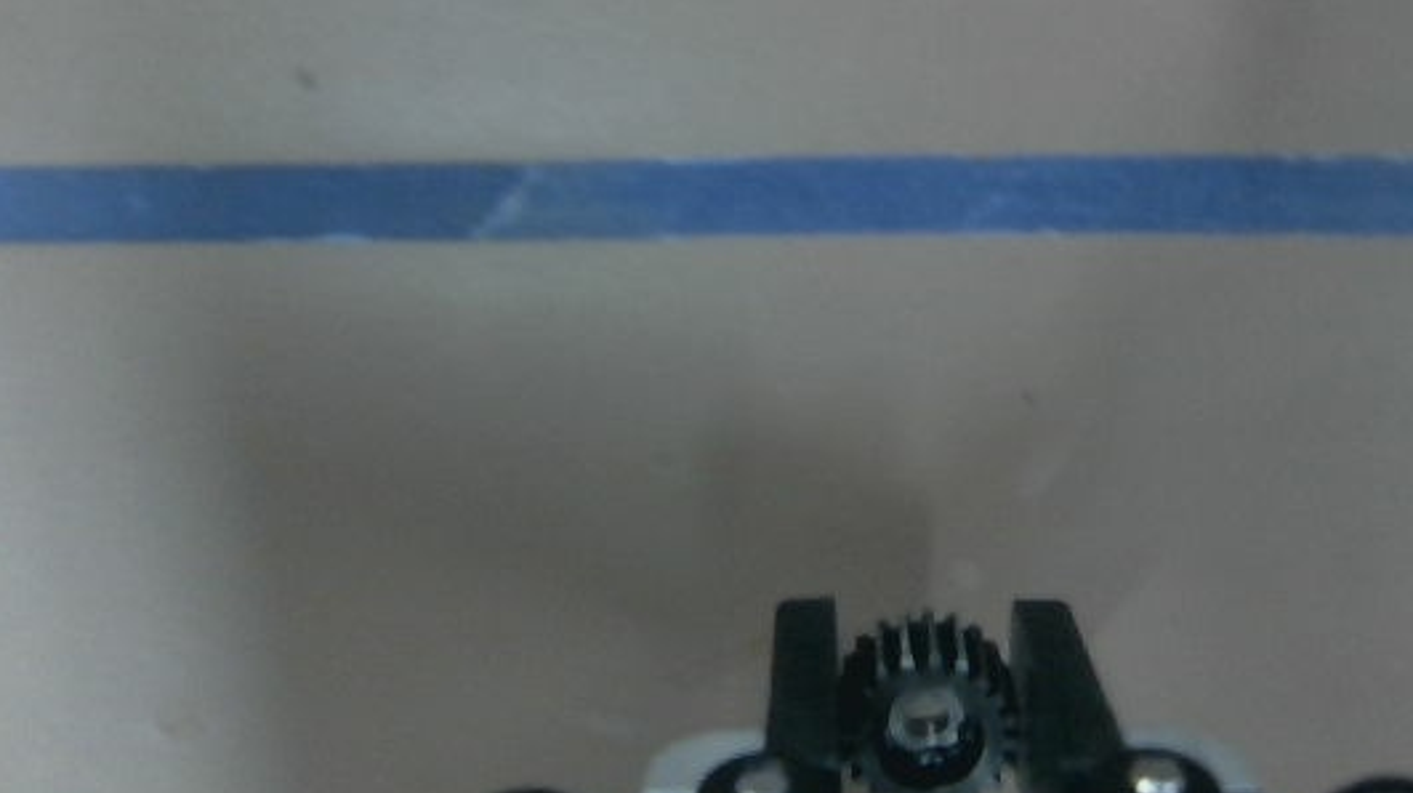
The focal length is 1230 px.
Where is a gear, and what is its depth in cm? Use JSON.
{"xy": [930, 693], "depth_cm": 13.8}
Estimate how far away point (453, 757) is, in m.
0.189
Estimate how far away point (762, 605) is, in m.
0.188
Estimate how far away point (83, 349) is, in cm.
17.5
